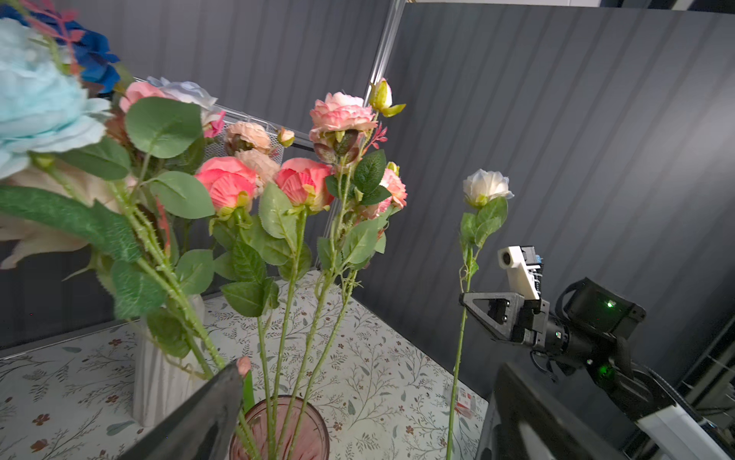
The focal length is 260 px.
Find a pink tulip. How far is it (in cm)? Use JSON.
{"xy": [299, 178], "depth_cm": 30.9}
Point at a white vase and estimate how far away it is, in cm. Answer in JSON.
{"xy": [164, 385], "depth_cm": 39.5}
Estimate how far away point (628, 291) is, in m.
0.588
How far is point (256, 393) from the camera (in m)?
0.522
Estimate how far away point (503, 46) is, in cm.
68.4
